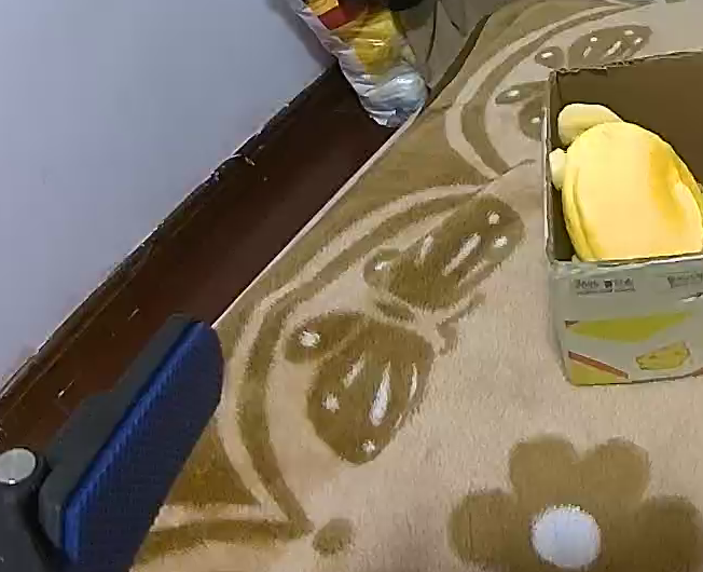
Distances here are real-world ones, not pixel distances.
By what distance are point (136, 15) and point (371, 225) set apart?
31.15 inches

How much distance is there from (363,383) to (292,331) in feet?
0.215

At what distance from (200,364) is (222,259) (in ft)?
4.001

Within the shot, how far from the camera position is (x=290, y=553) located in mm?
338

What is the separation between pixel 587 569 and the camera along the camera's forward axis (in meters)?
0.274

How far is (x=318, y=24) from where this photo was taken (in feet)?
3.944

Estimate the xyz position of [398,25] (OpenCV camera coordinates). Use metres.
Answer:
(0.081, -0.492, 1.198)

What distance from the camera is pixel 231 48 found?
1.230 meters

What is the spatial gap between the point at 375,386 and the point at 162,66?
92.5 centimetres

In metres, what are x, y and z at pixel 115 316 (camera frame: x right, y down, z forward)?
(-0.438, 0.074, 1.187)

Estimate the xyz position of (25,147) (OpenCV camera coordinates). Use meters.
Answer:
(-0.545, -0.190, 0.986)

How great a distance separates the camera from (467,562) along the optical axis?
29.7 centimetres

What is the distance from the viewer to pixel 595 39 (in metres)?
0.588

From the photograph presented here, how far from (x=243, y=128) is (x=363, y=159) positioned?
0.266 metres

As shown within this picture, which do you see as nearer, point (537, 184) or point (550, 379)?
point (550, 379)

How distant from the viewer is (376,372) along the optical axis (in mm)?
406

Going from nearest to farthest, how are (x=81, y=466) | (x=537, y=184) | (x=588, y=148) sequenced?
(x=81, y=466), (x=588, y=148), (x=537, y=184)

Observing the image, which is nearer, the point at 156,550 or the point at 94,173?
the point at 156,550

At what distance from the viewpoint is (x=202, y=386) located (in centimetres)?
10.5

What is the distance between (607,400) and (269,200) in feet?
3.671

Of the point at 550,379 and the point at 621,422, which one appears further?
the point at 550,379

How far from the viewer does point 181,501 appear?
38.4 cm

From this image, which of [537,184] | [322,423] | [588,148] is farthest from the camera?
[537,184]
